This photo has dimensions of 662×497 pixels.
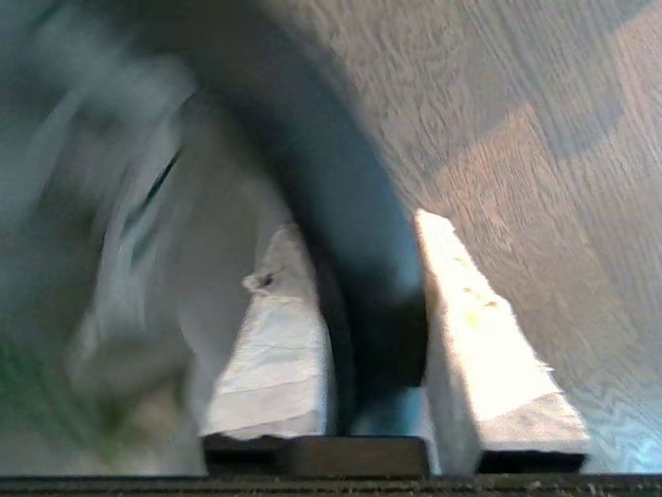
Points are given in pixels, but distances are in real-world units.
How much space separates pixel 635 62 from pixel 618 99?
3.8 centimetres

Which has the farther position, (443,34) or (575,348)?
(575,348)

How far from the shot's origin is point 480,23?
0.424 metres

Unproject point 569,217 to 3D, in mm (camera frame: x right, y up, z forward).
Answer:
(277, 36, 513)

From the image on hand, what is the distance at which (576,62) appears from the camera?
451 millimetres

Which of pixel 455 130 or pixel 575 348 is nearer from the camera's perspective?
pixel 455 130

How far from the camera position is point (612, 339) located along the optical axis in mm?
592

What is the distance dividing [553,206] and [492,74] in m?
0.167

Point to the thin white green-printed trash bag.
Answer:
(115, 276)

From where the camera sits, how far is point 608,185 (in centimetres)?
50.7

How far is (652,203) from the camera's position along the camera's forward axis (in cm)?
52.6

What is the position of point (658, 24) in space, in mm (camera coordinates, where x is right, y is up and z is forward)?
(336, 230, 452)

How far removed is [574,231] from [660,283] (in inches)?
6.43

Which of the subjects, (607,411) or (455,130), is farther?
(607,411)

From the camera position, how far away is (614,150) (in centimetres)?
49.3

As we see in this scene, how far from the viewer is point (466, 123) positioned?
1.493ft

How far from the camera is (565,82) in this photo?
0.456 m

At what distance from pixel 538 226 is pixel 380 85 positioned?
0.245 metres
